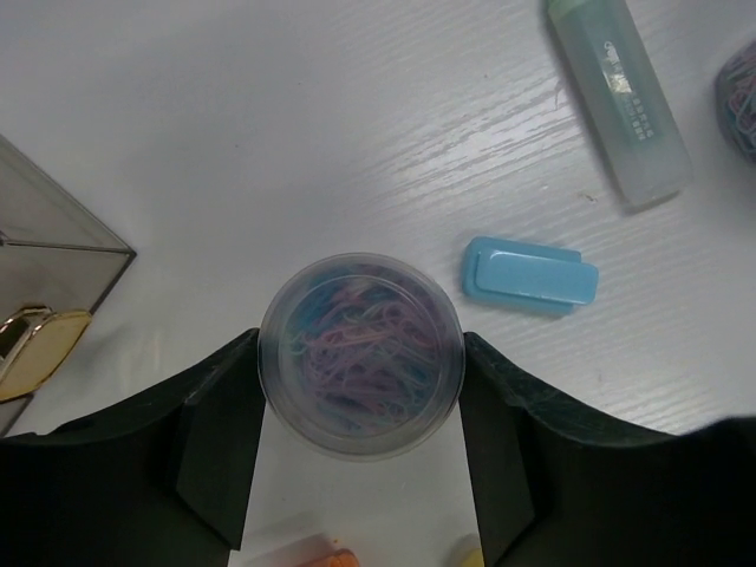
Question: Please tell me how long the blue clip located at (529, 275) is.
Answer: Somewhere around 1.8 inches.

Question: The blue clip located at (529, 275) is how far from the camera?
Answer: That's 6.3 inches.

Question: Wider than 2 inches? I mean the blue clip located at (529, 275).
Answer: No

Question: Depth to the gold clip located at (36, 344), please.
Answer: About 6.2 inches.

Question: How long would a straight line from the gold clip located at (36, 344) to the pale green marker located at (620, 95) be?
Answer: The distance is about 8.7 inches.

